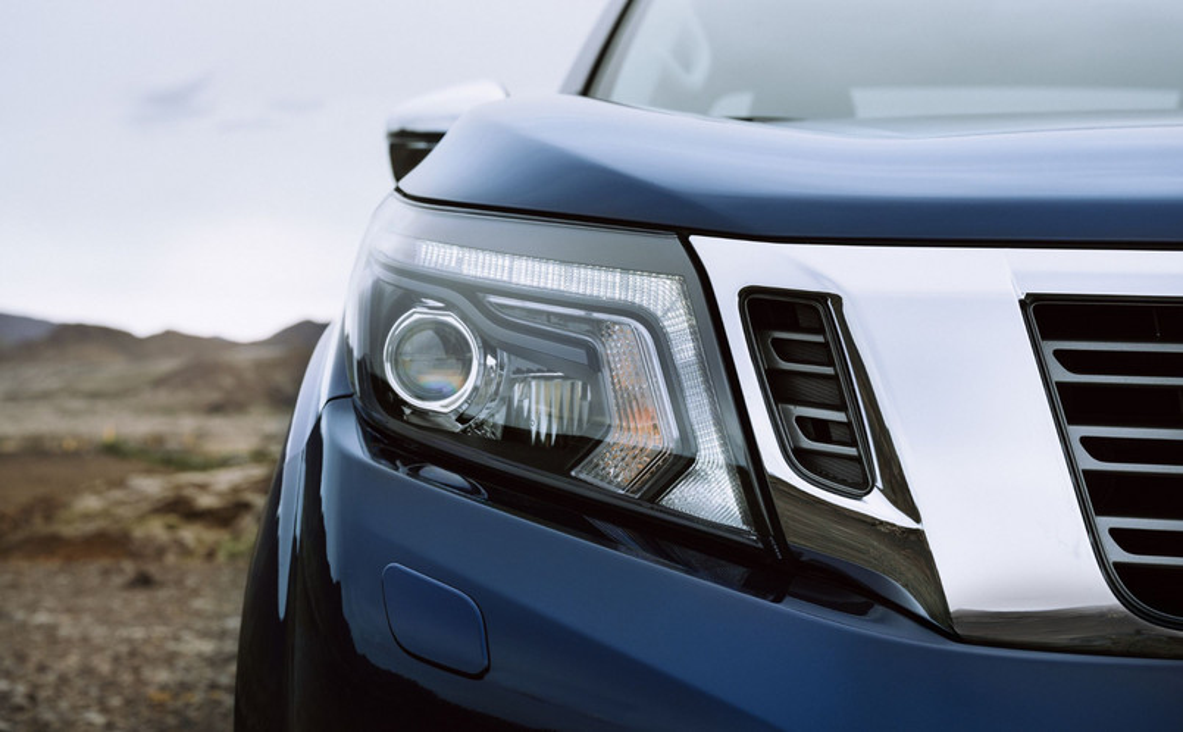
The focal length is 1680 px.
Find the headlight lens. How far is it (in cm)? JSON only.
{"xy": [544, 366], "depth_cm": 181.8}
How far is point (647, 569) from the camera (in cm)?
169.7
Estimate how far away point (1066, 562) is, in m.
1.66
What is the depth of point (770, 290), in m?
1.74
